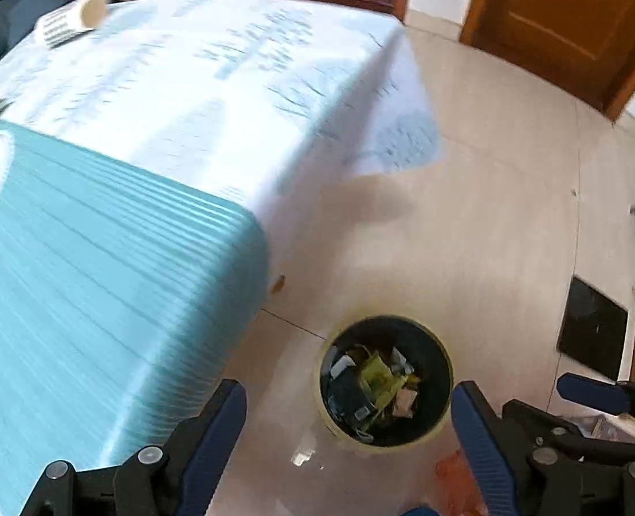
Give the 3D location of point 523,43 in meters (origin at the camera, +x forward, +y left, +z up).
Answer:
(1.313, -0.988, 1.119)

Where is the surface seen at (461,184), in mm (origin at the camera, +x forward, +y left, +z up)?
(1014, -439, 235)

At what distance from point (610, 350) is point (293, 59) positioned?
1.12 meters

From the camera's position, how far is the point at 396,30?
267 mm

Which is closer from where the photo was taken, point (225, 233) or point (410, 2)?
point (225, 233)

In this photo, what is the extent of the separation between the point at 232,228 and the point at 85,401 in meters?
0.12

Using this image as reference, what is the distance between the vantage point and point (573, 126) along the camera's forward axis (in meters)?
1.17

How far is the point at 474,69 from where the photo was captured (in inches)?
51.06

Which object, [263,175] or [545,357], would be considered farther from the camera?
[545,357]

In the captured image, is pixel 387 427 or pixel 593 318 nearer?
pixel 387 427

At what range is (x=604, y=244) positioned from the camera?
3.032 ft

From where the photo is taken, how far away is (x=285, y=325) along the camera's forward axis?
0.84 metres

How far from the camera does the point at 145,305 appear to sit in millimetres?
156

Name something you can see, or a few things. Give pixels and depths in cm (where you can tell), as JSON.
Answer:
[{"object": "tipped paper cup", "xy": [73, 20]}, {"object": "round bin", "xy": [383, 442], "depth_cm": 52.1}, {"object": "black mat", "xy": [592, 332], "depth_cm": 79.6}, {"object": "orange bag", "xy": [457, 479], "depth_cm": 57.3}]

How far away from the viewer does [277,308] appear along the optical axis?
85.3cm

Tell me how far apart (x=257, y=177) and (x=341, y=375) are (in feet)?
1.84

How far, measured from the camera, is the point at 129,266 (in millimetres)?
166

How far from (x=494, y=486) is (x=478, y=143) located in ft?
4.08
